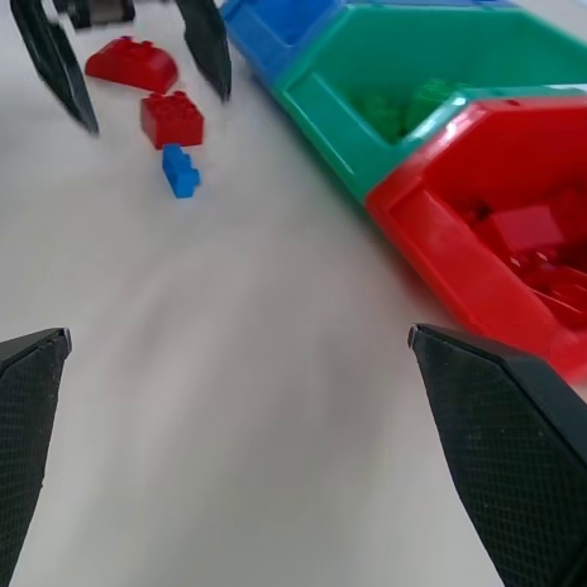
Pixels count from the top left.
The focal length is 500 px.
How wide is the red oblong block at (132, 60) where the fingers would close on it?
Close to 1.2 inches.
Let me know the depth of the red oblong block at (132, 60).
Roughly 13.6 inches from the viewpoint.
Can u tell how long the red oblong block at (132, 60) is
I make the red oblong block at (132, 60) about 2.3 inches.
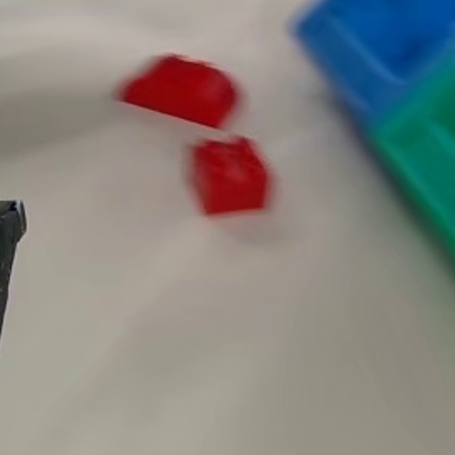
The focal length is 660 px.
How wide is the square block at (230, 174) where the fingers would close on it?
Close to 1.4 inches.
Let me know the depth of the square block at (230, 174).
Roughly 11.3 inches from the viewpoint.
